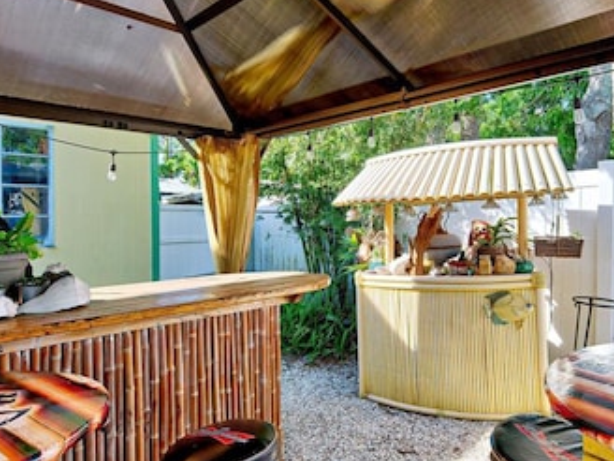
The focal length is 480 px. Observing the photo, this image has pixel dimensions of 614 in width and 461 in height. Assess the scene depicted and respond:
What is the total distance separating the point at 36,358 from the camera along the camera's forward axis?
1930mm

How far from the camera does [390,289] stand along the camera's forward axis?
14.8 feet

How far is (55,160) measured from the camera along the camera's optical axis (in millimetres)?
6986

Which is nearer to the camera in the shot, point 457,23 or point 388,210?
point 457,23

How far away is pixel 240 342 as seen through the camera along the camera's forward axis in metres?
2.63

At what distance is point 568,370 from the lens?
4.86 feet

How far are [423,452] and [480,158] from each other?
256cm

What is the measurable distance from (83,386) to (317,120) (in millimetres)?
2791

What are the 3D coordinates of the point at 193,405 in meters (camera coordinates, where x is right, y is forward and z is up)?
(-0.53, 2.43, -0.86)

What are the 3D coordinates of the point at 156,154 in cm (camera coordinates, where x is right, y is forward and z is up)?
(-215, 767, 110)

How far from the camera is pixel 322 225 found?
705 centimetres

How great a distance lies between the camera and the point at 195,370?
2.43 meters

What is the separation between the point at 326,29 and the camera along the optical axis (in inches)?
122

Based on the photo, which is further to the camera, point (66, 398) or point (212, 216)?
point (212, 216)

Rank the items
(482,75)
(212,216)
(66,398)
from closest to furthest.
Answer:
(66,398) → (482,75) → (212,216)

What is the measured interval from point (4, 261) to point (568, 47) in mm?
2706

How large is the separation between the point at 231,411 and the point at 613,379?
188 cm

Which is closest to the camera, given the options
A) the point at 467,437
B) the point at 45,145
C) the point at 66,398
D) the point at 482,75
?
the point at 66,398

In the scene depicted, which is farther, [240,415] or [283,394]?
[283,394]

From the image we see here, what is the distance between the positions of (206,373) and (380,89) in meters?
2.14

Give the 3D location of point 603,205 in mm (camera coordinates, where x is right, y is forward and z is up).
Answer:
(3060, 4594, 258)

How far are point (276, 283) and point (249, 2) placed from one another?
173 cm

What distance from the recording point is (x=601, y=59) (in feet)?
7.56
